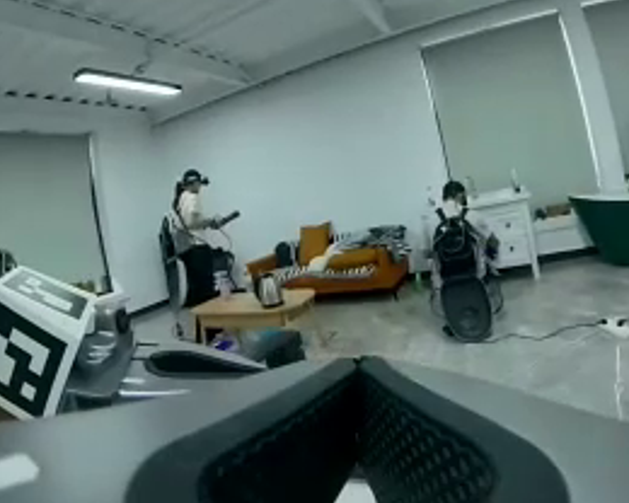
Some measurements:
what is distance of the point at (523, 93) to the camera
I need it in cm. 321.4 centimetres
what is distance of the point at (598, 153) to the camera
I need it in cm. 294.6 centimetres
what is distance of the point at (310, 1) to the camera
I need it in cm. 288.3 centimetres
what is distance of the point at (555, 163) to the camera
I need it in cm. 326.0 centimetres
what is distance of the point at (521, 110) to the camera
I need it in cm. 327.1 centimetres
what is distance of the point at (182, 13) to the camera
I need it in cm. 270.9 centimetres
